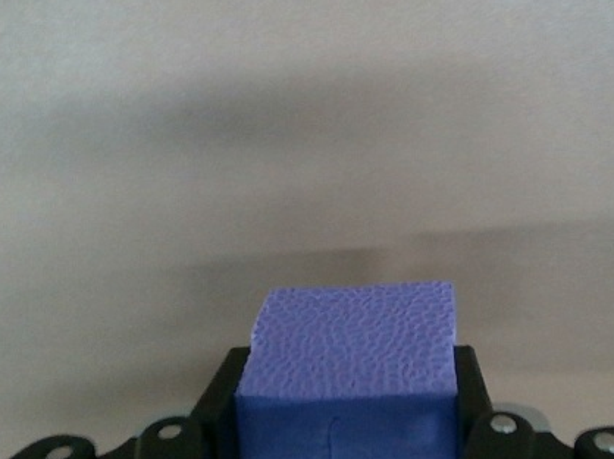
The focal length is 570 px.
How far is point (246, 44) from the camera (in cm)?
23.1
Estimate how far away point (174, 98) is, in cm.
23.9
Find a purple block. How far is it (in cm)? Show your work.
Position in the image: (348, 387)
Opposite edges: (237, 397), (456, 397)
Size in pixels = 456 − 237 = 219 px
Real size ≈ 5.0 cm
Depth = focal length × real size ÷ size in pixels = 570 × 5.0 ÷ 219 = 13.0 cm
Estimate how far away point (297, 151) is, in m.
0.240
